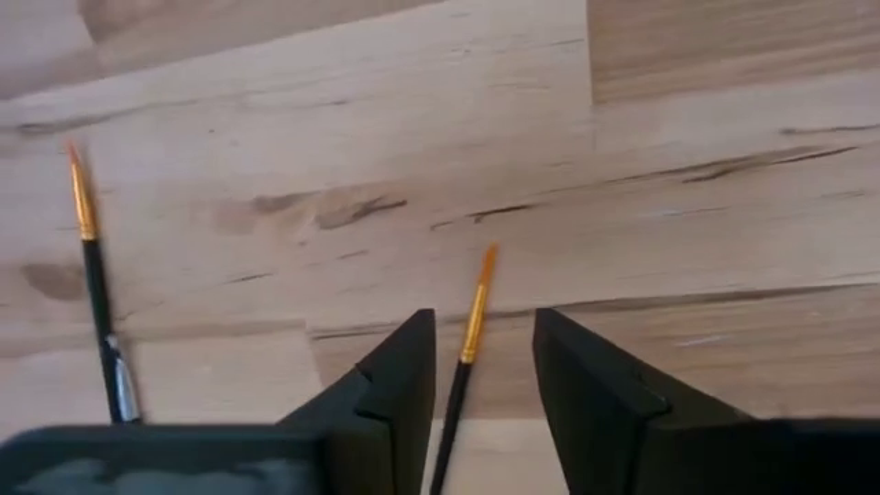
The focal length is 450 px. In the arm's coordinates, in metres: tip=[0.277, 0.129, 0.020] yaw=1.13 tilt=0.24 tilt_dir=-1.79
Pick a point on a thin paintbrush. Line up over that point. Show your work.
Thin paintbrush: pixel (476, 319)
Spot straight below the gripper: (505, 274)
Gap right in the picture ≈ -0.008 m
Gap up in the picture ≈ -0.016 m
Picture right, in the arm's axes = (cos(yaw), sin(yaw)) = (cos(1.13), sin(1.13)) = (0.427, 0.904)
Picture up, in the arm's axes = (-sin(yaw), cos(yaw)) = (-0.904, 0.427)
Move = gap right × picture right + gap up × picture up = -0.008 × (0.427, 0.904) + (-0.016) × (-0.904, 0.427) = (0.011, -0.014) m
New position = tip + move = (0.277, 0.129) + (0.011, -0.014) = (0.288, 0.115) m
Distance to move = √(0.011² + (-0.014)²) = 0.018 m
Lined up already (within 0.02 m)? 0.018 < 0.02, so yes
